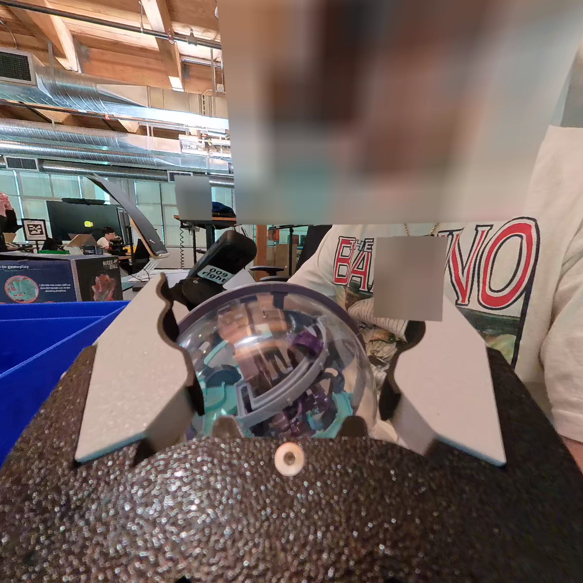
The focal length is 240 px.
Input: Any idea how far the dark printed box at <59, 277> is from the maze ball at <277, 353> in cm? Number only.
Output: 55.2
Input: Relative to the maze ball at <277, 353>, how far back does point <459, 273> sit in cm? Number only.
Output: 15.0
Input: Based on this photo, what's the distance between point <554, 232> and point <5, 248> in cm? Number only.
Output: 471.6
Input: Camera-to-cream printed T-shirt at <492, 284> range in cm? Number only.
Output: 26.9
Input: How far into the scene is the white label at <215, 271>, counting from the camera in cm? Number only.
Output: 31.4
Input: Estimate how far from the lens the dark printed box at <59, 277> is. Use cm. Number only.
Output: 47.4
